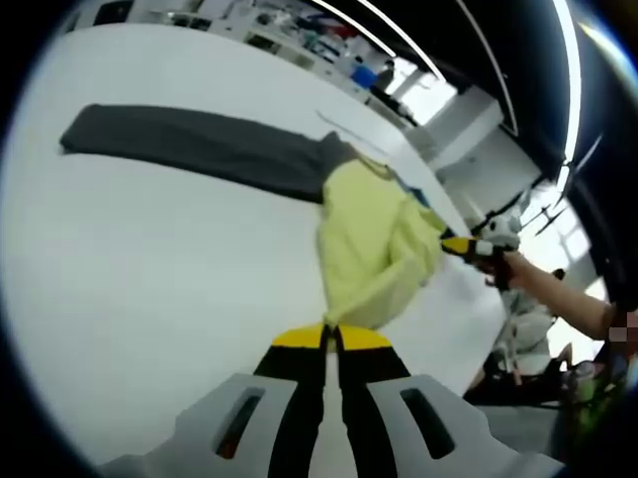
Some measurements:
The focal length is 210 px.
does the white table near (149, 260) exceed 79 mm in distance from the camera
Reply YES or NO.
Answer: YES
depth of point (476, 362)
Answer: approximately 248 mm
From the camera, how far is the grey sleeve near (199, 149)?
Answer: approximately 171 mm
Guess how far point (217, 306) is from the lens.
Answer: approximately 117 mm
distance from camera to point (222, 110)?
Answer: approximately 228 mm
